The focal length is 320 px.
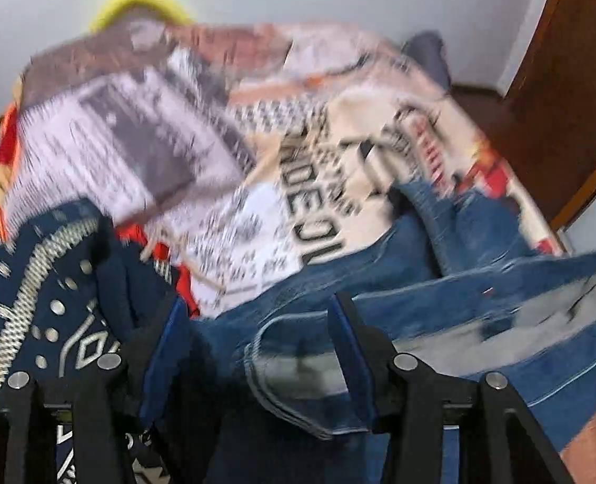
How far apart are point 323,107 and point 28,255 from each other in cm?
35.7

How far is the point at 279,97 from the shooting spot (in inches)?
15.82

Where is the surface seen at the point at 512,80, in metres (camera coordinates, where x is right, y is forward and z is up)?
(1.377, 1.502, 0.948)

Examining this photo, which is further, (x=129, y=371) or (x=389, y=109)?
(x=389, y=109)

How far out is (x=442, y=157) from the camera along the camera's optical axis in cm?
40.1

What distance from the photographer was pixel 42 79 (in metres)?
0.252

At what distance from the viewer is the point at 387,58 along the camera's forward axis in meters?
0.472

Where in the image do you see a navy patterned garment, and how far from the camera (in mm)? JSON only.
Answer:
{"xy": [36, 300], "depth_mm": 142}

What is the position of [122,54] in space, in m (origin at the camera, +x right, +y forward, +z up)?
(-0.213, 0.311, 0.233)

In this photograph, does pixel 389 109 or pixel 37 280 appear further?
pixel 389 109

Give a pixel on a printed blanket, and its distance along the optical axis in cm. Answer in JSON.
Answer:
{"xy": [310, 153], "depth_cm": 36.0}

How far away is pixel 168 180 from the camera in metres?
0.306

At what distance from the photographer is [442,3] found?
1072 millimetres

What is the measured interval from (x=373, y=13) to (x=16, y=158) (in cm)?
133.5

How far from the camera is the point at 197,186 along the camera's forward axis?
0.325 m

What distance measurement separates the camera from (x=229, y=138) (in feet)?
1.174

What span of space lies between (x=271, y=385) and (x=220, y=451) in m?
0.053

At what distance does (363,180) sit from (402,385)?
28.9 cm
